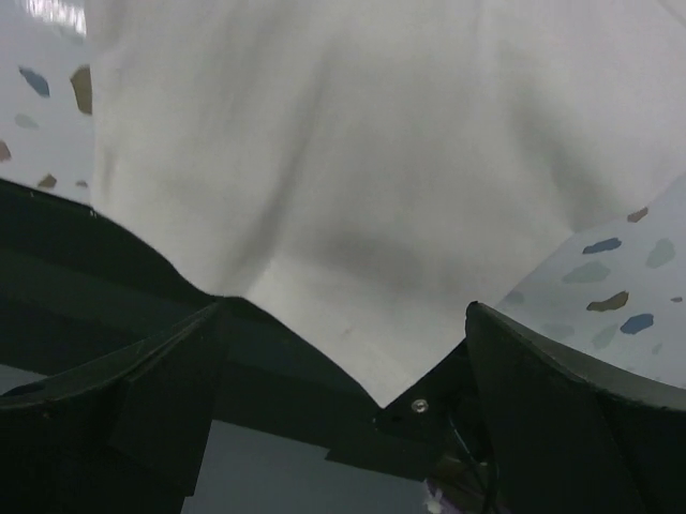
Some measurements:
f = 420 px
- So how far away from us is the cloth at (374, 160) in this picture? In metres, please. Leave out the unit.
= 0.171
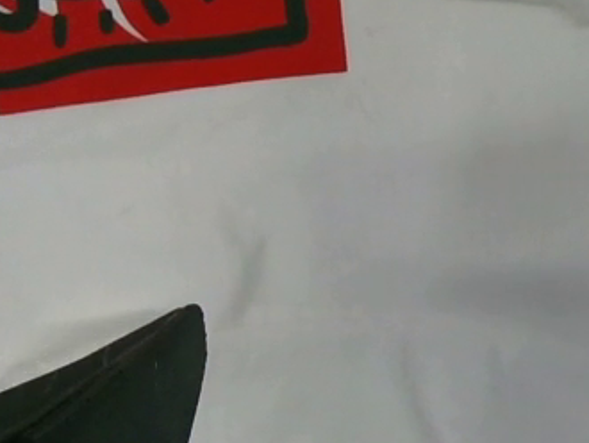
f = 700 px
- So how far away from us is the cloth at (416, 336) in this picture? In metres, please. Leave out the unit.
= 0.238
